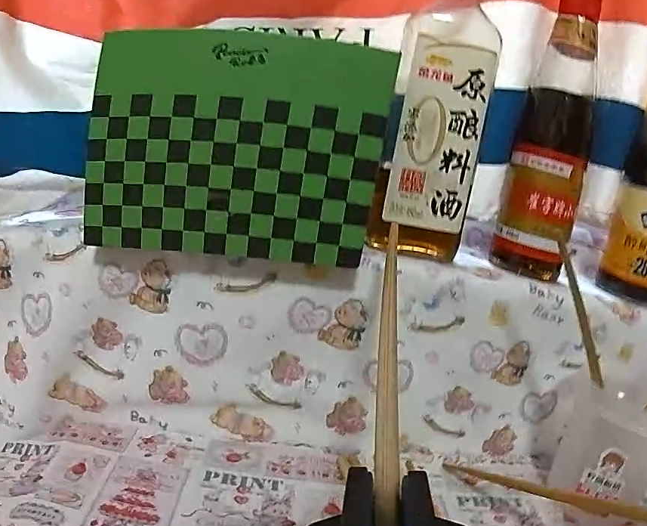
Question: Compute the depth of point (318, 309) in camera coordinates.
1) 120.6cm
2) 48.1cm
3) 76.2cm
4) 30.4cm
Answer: 4) 30.4cm

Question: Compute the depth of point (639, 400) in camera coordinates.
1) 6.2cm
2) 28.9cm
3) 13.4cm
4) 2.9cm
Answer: 2) 28.9cm

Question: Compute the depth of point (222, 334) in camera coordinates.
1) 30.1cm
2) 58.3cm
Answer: 1) 30.1cm

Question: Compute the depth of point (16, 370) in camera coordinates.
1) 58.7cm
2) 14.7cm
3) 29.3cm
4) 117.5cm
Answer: 3) 29.3cm

